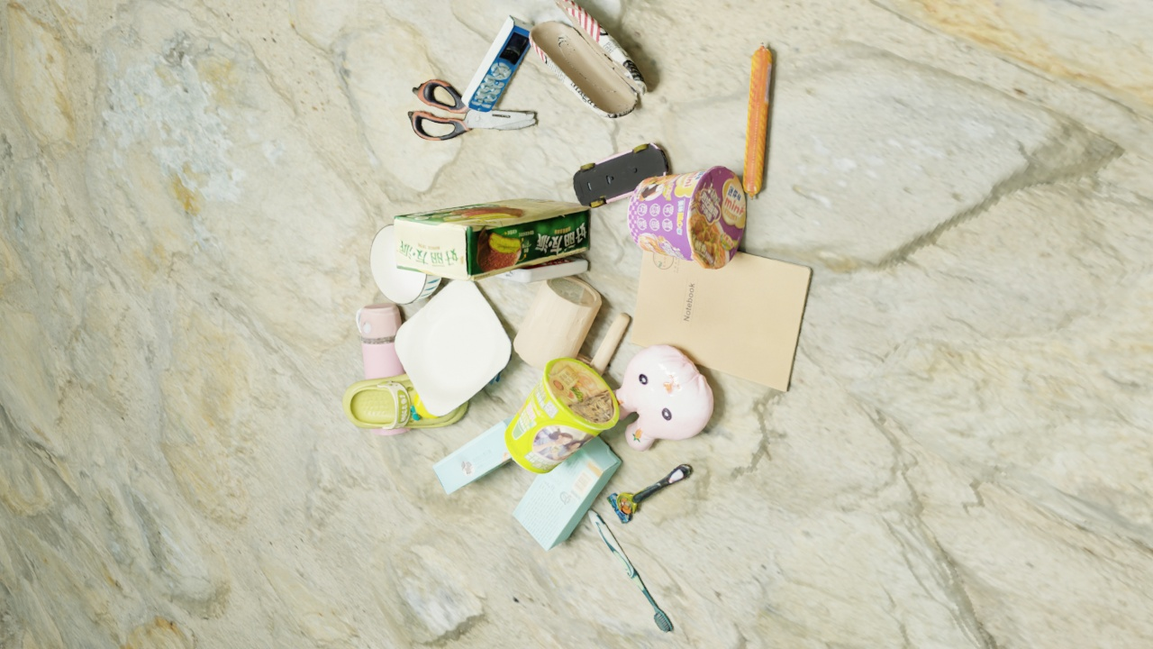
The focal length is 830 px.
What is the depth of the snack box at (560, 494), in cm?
113.0
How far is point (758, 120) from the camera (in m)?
0.882
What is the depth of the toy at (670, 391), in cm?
102.2
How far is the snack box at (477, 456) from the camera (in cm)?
118.2
